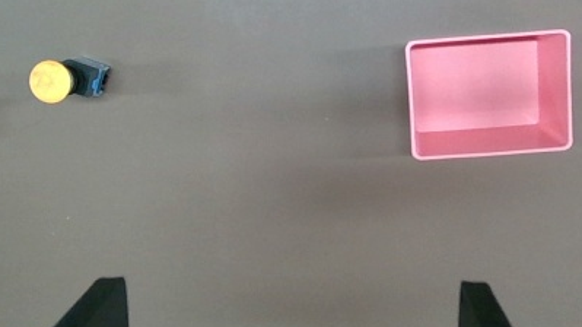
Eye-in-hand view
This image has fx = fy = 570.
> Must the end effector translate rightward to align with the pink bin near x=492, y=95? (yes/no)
yes
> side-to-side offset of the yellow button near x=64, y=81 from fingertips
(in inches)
9.0 inches to the left
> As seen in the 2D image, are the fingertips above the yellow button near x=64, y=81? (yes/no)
no
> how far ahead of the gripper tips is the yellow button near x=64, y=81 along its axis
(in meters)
0.347 meters
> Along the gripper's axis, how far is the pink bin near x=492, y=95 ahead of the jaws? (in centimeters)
40.8 centimeters
